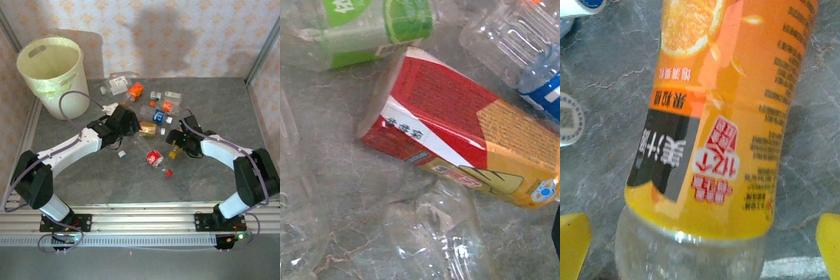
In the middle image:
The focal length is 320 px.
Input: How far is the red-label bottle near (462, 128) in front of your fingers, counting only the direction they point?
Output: 100 millimeters.
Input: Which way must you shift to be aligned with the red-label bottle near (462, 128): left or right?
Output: Easy: right.
